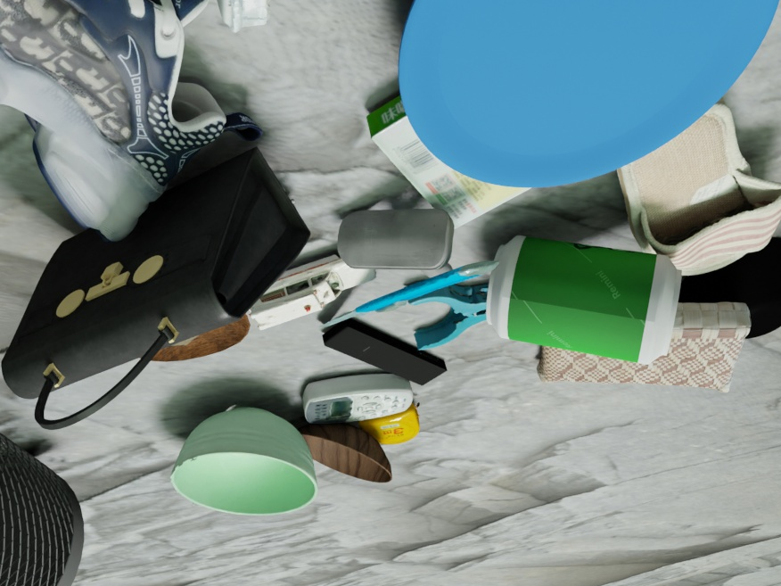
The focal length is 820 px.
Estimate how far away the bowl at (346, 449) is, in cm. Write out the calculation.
Opposite edges: (299, 429), (390, 465)
Physical size across the view ≈ 10.7 cm
Size in the image = √((390 − 299)² + (465 − 429)²) = 98 px
Depth = focal length × physical size / size in the image = 820 × 10.7 / 98 = 89.5 cm
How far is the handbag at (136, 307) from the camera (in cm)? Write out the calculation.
Opposite edges: (2, 375), (286, 190)
Physical size across the view ≈ 20.8 cm
Size in the image = √((286 − 2)² + (375 − 190)²) = 339 px
Depth = focal length × physical size / size in the image = 820 × 20.8 / 339 = 50.3 cm
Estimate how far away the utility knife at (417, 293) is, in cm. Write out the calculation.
Opposite edges: (323, 324), (495, 266)
Physical size across the view ≈ 14.8 cm
Size in the image = √((495 − 323)² + (324 − 266)²) = 182 px
Depth = focal length × physical size / size in the image = 820 × 14.8 / 182 = 66.7 cm
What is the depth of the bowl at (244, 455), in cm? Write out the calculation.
Opposite edges: (171, 477), (316, 478)
Physical size across the view ≈ 15.0 cm
Size in the image = √((316 − 171)² + (478 − 477)²) = 145 px
Depth = focal length × physical size / size in the image = 820 × 15.0 / 145 = 84.8 cm
